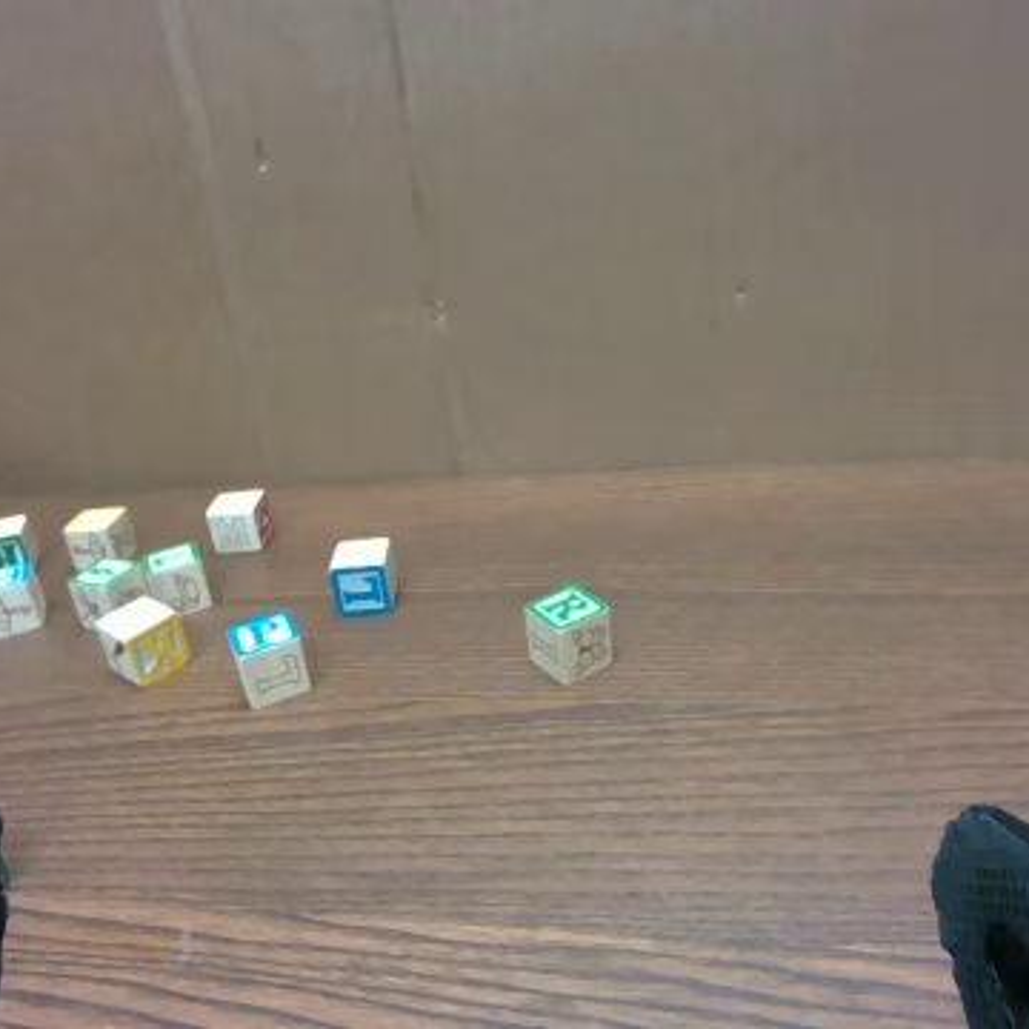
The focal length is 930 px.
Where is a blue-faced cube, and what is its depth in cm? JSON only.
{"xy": [264, 638], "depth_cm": 43.4}
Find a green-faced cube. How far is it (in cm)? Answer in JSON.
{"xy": [570, 615], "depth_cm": 42.0}
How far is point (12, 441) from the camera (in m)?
0.733
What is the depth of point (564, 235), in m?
0.571
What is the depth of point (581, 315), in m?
0.591
